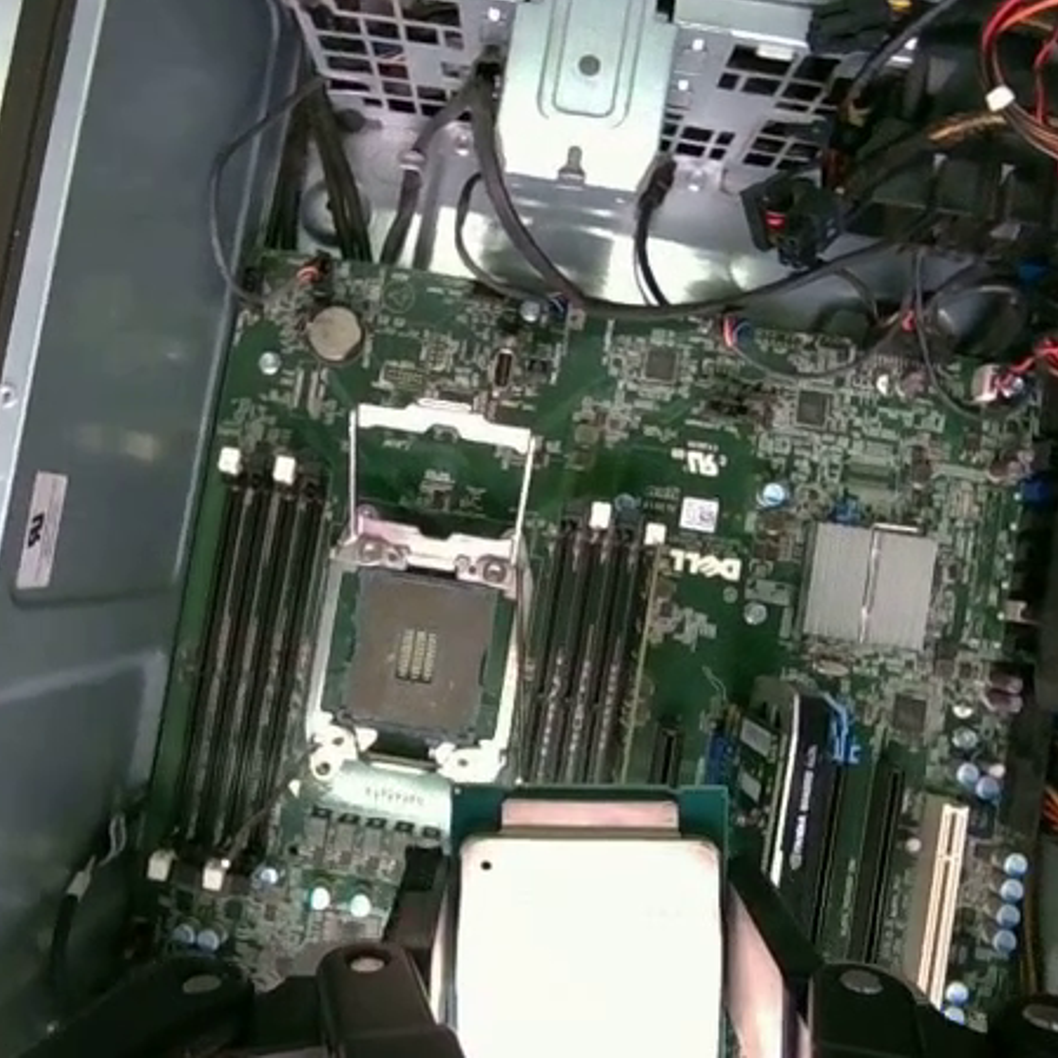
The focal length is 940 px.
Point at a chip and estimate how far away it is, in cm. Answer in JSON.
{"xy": [415, 670], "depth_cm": 34.5}
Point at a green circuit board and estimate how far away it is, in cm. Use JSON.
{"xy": [745, 467], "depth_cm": 34.9}
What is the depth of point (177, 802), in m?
0.343
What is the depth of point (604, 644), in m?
0.342
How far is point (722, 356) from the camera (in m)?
0.351
